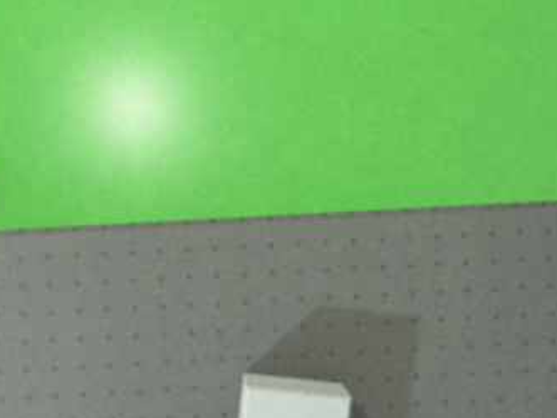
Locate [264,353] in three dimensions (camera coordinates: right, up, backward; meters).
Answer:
(-0.005, -0.045, -0.218)

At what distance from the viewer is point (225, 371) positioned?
0.217 m

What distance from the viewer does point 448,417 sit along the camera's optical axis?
223mm

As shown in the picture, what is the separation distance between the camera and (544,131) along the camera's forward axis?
1.020 metres

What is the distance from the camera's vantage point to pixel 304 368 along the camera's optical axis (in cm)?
21.9

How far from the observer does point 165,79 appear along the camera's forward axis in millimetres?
972

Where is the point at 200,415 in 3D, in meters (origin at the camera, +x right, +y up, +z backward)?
(-0.024, -0.064, -0.216)

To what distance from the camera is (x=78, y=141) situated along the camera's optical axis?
3.152 ft

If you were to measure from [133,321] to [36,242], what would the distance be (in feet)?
0.127

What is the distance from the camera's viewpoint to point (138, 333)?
21.5cm

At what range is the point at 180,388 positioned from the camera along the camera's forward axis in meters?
0.216

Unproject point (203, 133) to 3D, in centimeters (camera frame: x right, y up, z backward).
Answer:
(-10.5, 10.5, -97.7)

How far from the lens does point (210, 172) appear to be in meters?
0.977
